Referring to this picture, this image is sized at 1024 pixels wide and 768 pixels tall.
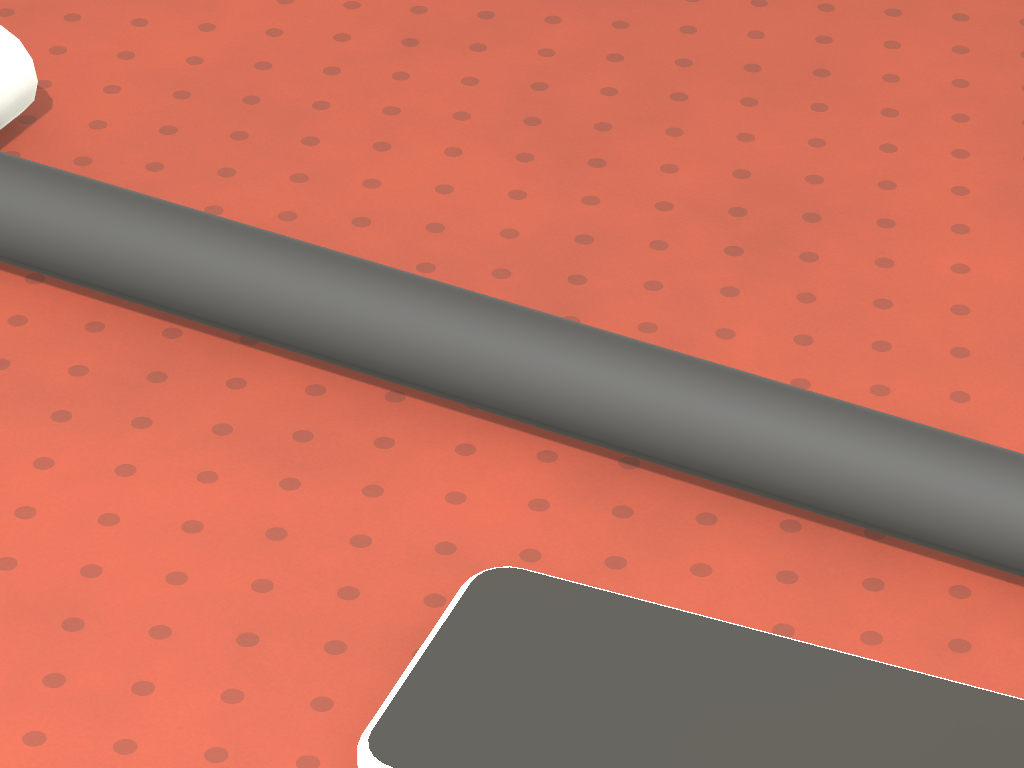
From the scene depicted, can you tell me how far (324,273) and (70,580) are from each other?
0.099 meters

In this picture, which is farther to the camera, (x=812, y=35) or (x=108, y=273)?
(x=812, y=35)

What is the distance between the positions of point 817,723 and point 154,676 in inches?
5.29

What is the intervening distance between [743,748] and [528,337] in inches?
4.98

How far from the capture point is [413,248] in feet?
2.754

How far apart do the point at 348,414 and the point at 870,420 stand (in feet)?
0.395

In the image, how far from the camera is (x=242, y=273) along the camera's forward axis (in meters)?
0.789

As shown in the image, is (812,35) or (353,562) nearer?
(353,562)

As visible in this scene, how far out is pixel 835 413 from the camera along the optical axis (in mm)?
742

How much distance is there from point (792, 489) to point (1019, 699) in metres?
0.077

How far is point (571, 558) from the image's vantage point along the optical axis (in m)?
0.740

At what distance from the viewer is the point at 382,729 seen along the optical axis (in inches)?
26.74

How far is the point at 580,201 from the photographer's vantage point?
2.819ft

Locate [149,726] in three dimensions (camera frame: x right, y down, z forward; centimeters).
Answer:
(-7.2, 6.8, 69.1)

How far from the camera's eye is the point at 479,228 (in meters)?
0.848

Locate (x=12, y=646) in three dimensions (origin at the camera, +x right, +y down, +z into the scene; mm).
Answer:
(-102, 54, 711)

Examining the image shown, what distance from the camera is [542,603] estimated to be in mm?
713

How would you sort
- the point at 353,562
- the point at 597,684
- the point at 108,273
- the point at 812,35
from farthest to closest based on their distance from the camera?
the point at 812,35
the point at 108,273
the point at 353,562
the point at 597,684

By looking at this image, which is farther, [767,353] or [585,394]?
[767,353]

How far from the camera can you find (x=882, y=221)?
85.5 centimetres

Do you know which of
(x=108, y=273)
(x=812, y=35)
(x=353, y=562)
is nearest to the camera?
(x=353, y=562)

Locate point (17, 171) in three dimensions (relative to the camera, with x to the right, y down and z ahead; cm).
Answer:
(-11.6, -5.0, 81.5)

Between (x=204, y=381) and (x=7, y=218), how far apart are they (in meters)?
0.064
